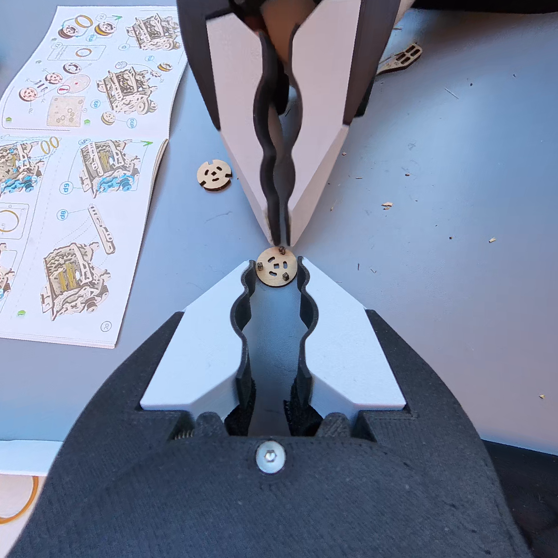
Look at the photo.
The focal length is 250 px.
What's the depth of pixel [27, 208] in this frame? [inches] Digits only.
6.8
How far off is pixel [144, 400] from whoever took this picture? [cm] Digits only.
6.4
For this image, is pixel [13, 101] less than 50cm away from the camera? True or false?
True.
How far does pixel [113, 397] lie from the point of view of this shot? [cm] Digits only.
6.4
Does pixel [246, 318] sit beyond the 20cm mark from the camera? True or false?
False.
